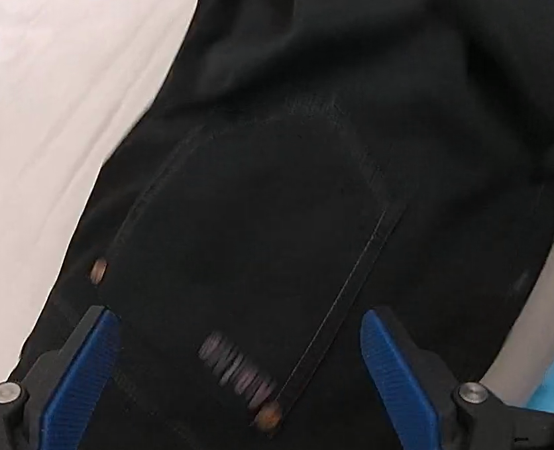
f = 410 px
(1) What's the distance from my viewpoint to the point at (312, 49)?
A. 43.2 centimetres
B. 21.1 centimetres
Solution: B
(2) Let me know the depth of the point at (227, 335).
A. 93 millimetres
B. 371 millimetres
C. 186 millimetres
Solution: C
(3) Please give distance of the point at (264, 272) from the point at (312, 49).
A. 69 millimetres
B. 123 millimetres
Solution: B
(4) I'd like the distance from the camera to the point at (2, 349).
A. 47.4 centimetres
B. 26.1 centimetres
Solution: B
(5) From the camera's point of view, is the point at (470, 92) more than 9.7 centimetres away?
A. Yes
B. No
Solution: A
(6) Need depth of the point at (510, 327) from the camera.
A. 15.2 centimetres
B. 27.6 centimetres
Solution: A
